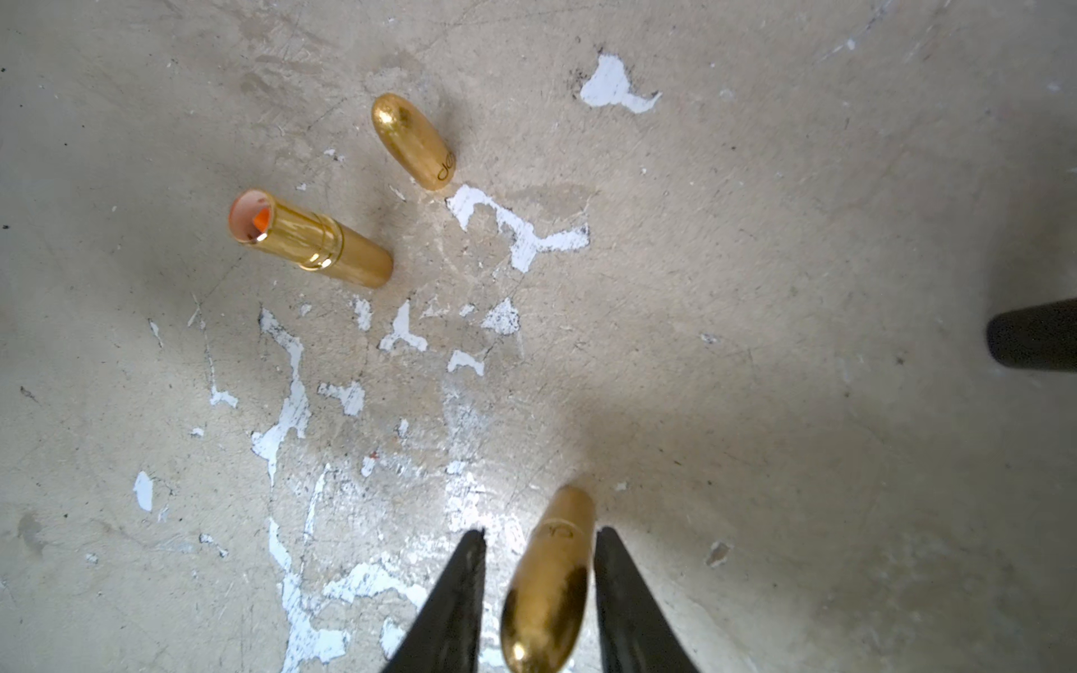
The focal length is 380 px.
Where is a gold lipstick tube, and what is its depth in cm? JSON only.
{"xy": [271, 225], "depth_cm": 11.0}
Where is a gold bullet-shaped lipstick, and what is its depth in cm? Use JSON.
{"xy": [547, 587], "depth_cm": 8.2}
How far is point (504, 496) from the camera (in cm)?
14.8
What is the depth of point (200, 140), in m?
0.19
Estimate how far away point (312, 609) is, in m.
0.16
